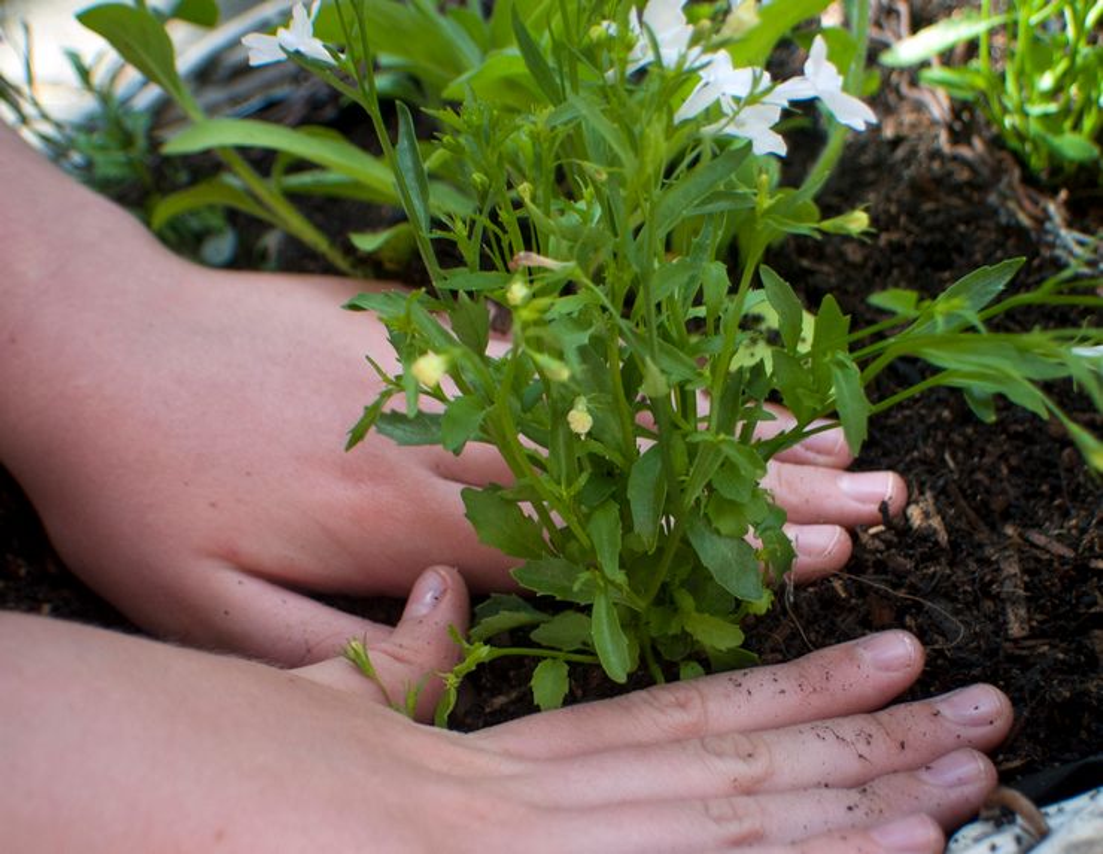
the serrated leaf at 850,400 depth value = 283 millimeters
closer to camera (the white flower at 725,87 vs the green leaf at 289,143) = the white flower
